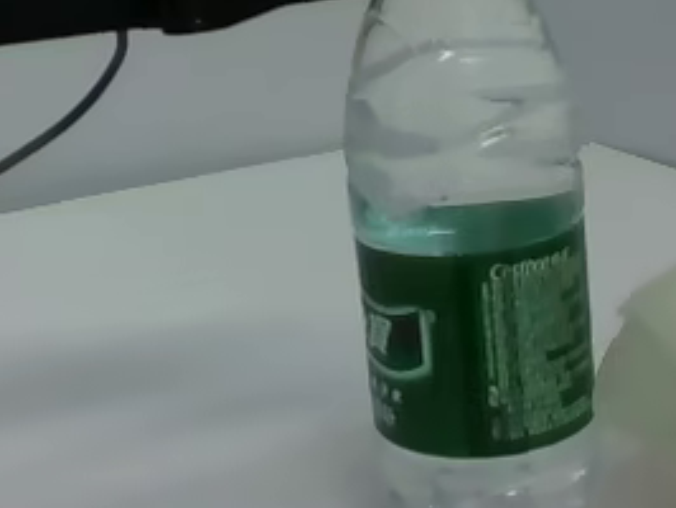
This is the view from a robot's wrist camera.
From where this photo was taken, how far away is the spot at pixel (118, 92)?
31.8 in.
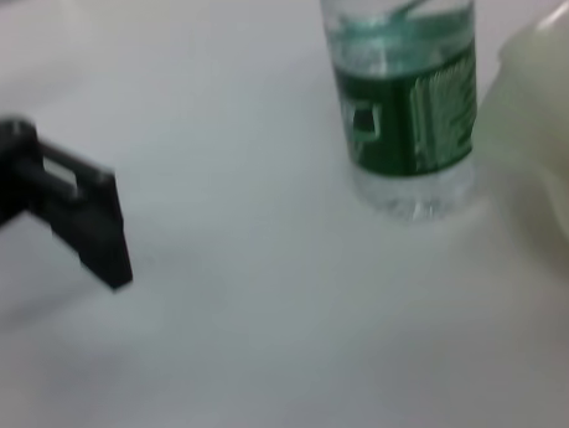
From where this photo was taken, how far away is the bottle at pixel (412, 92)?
11.9 in.
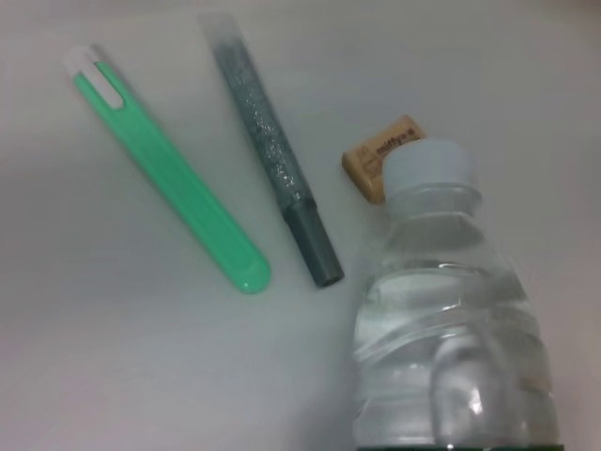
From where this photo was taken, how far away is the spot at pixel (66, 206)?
8.7 in.
